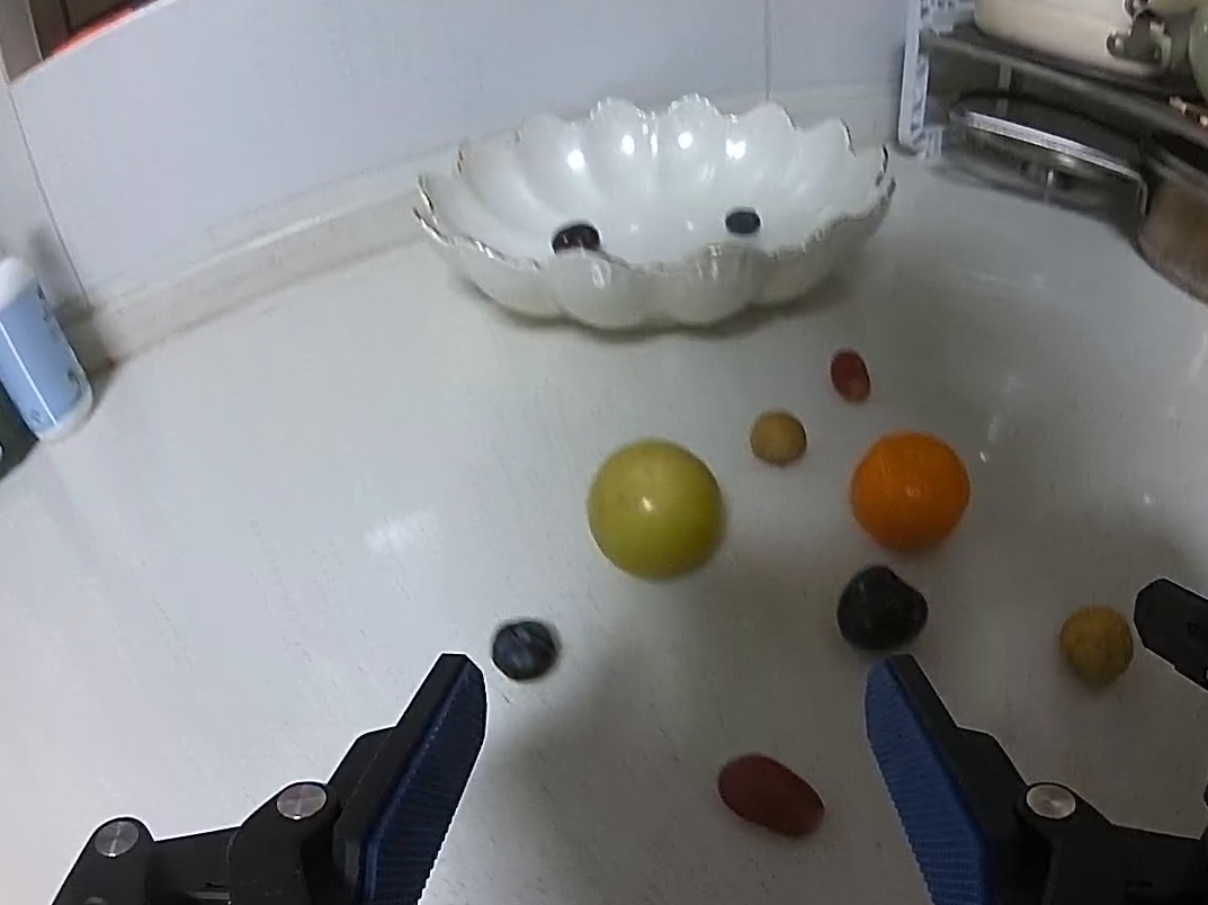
If the photo were rotated a quarter turn clockwise, would the blueberry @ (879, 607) end up nearer the bottom or top?
bottom
For a person standing where the camera is and facing the same way, which hand, left or right, is nearer to the blueberry?
right
If y coordinates were measured upward from the bottom edge of the photo, which of the blueberry or the red oval fruit @ (760, 790) would have the smaller y?
the red oval fruit
